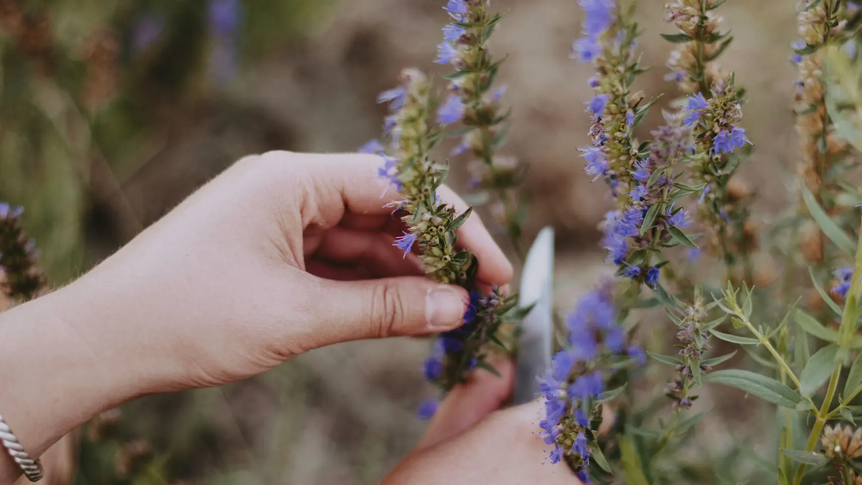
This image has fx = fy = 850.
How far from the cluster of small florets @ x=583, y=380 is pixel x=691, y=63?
0.125 meters
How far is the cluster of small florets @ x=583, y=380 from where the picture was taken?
0.276 meters
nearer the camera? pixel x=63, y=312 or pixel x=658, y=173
pixel x=658, y=173
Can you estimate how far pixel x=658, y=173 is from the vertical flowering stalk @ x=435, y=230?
0.078 meters
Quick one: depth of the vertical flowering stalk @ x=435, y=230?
0.299 meters
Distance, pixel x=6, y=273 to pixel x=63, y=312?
0.065 meters
